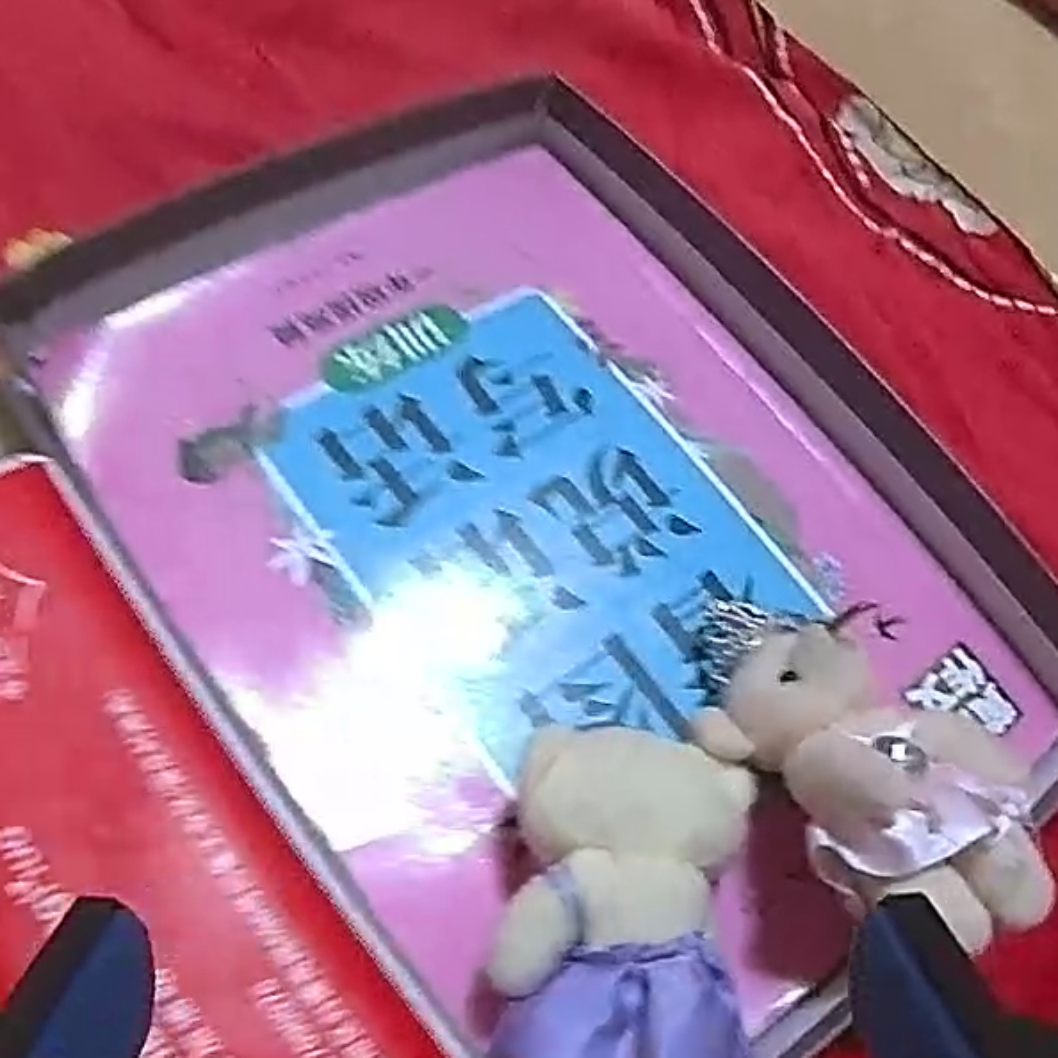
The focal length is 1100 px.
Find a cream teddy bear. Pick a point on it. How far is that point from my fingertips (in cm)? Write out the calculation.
Where the fingertips would meet: pixel (508, 904), depth ~ 13.1 cm
Cream teddy bear: pixel (624, 1033), depth ~ 22.6 cm
Ahead = object depth - fingertip depth = 22.6 - 13.1 = 9.5 cm
Right of the fingertips ~ 2.5 cm
Down from the fingertips ~ 5.6 cm
Total distance = sqrt(ahead**2 + right**2 + down**2) = sqrt(9.5**2 + 2.5**2 + 5.6**2) = 11.3 cm
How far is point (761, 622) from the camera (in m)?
0.299
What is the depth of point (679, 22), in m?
0.437
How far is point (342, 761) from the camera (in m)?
0.282
